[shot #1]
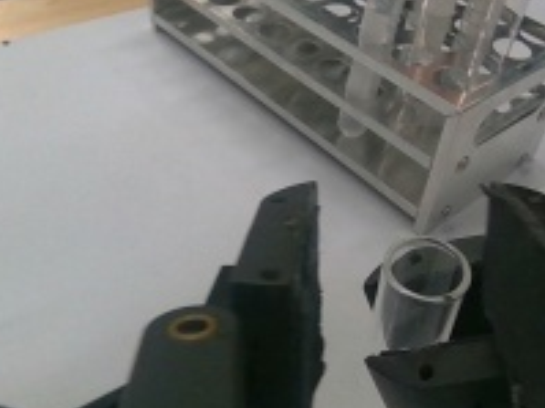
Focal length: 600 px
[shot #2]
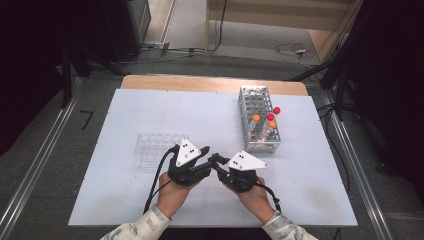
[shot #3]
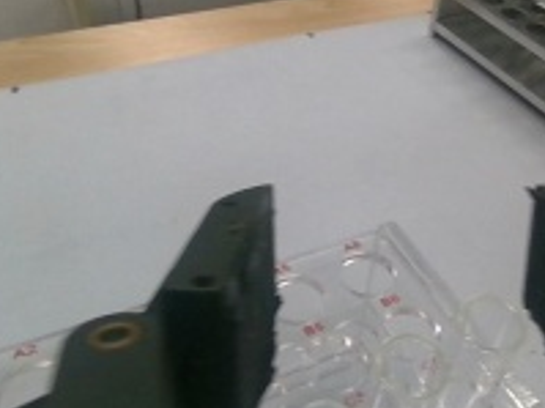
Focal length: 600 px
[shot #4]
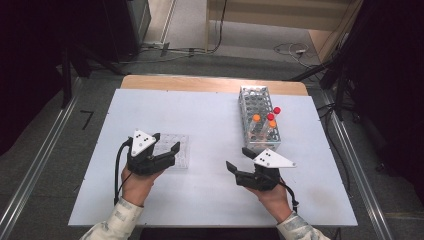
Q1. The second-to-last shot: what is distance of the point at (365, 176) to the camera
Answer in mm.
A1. Around 324mm

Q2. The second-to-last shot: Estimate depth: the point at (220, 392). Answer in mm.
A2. Around 80mm

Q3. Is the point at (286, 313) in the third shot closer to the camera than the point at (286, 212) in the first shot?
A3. Nope

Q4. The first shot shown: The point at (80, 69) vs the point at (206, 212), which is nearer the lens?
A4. The point at (206, 212)

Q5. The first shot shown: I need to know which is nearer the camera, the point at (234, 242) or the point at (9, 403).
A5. The point at (9, 403)

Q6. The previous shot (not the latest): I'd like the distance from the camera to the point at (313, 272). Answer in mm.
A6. Around 182mm

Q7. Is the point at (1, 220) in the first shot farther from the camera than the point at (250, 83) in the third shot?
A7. Nope

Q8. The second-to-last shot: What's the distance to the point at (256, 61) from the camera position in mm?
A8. Around 410mm

